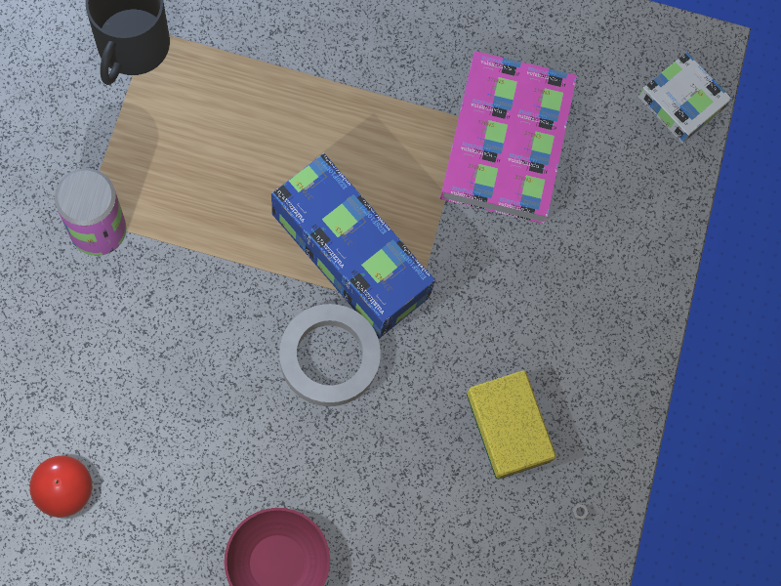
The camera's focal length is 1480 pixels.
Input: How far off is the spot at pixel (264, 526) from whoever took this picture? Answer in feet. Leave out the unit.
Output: 5.4
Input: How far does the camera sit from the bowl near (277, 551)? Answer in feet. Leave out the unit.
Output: 5.4
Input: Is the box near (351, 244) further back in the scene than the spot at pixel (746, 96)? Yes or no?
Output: no
